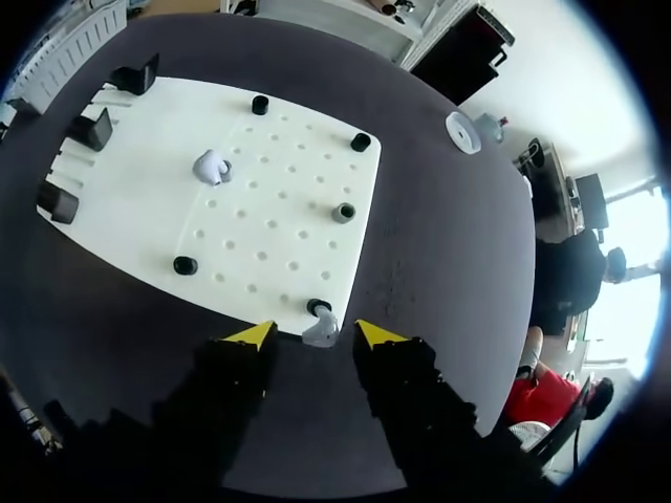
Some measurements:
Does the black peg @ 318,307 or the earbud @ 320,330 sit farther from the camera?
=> black peg
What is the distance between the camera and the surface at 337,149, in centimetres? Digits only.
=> 15.4
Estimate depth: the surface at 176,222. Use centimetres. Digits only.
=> 11.4
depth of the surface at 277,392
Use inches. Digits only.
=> 4.8
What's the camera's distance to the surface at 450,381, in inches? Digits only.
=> 6.5
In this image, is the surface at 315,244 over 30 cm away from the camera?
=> No
